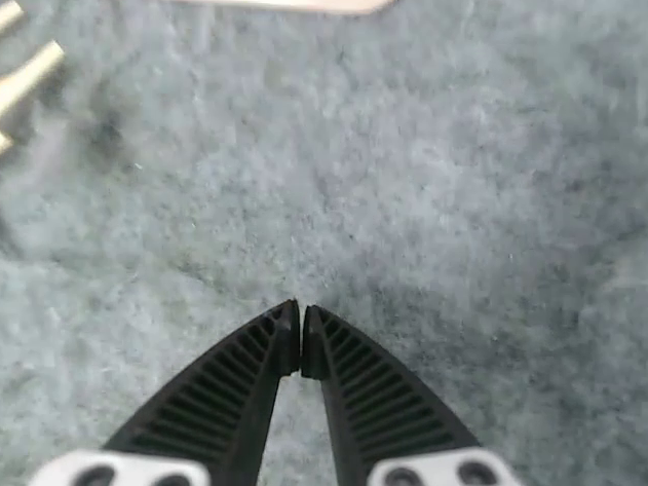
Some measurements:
What's the 3D distance the spot at pixel (137, 420) to the spot at pixel (428, 298) (metres)?
Around 0.088 metres, point to point.

Is the spot at pixel (630, 52) or the spot at pixel (137, 420) the nearer one?
The spot at pixel (137, 420), I think.

What's the distance from my viewpoint to the spot at pixel (120, 385) (metres)?
Approximately 0.146 metres.

Determine the distance from the spot at pixel (630, 52) to the spot at pixel (120, 385). In metres, please.
Around 0.192 metres, point to point.

Quick sanity check: the spot at pixel (9, 335) more than 0.09 metres out from the camera? True or false?
true

